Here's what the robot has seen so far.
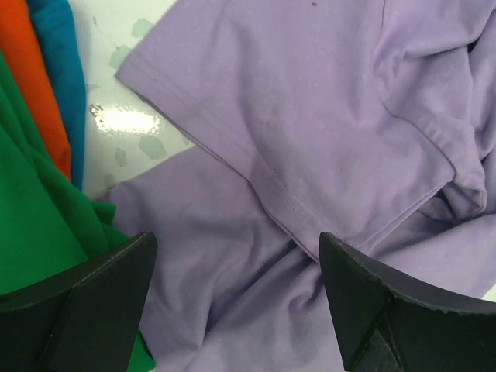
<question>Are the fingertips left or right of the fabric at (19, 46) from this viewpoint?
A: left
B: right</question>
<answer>B: right</answer>
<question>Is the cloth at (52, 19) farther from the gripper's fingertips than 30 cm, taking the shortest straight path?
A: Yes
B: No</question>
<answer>B: No</answer>
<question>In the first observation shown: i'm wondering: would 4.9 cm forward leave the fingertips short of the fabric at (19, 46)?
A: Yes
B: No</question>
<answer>A: Yes</answer>
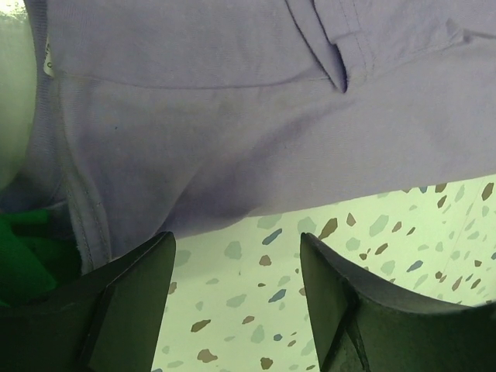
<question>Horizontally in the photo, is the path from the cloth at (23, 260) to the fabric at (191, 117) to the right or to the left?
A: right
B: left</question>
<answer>A: right</answer>
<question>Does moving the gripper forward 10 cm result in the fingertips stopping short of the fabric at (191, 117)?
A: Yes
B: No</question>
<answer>B: No</answer>
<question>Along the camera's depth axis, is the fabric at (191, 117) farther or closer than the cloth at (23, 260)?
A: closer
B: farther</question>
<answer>B: farther</answer>
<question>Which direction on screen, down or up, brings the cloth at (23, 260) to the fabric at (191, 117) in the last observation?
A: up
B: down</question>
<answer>A: up</answer>
